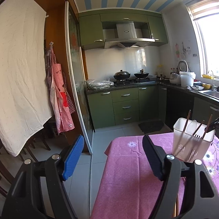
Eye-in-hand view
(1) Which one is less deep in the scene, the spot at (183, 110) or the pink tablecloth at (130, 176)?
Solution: The pink tablecloth at (130, 176).
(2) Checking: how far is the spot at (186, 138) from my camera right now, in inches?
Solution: About 9.0 in.
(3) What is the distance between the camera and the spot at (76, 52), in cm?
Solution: About 138.3 cm.
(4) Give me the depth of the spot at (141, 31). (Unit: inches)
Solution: About 71.6 in.
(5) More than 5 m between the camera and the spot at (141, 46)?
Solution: No.
